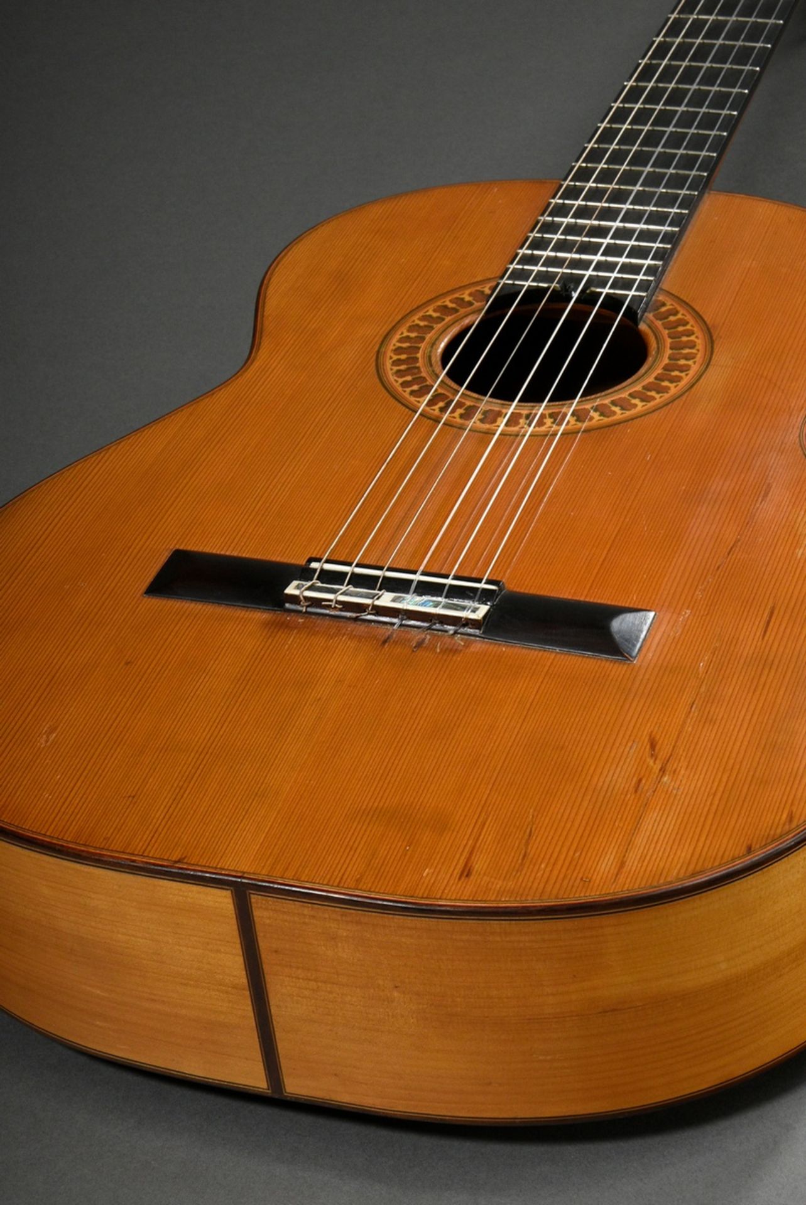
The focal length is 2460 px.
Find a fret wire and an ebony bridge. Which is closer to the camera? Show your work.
Fret wire: at (612, 224), depth ≈ 109.7 cm
Ebony bridge: at (406, 602), depth ≈ 90.6 cm
Depths: 90.6 < 109.7
Closer: ebony bridge
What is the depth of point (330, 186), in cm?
143.8
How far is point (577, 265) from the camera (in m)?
1.079
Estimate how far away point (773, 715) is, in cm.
85.2
